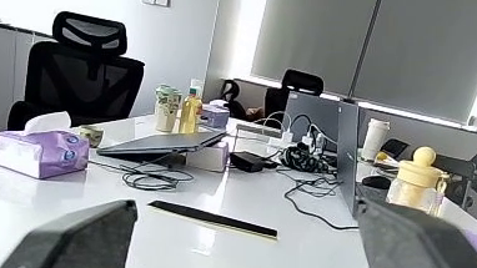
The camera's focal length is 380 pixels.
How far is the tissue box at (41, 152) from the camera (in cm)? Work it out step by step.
Real size ≈ 8.0 cm
Edges: (41, 132), (41, 178)
Size in the image = 178 - 132 = 46 px
Depth = focal length × real size / size in the image = 380 × 8.0 / 46 = 66.1 cm
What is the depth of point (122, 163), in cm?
80.9
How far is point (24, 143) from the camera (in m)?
0.617
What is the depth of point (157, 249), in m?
0.488
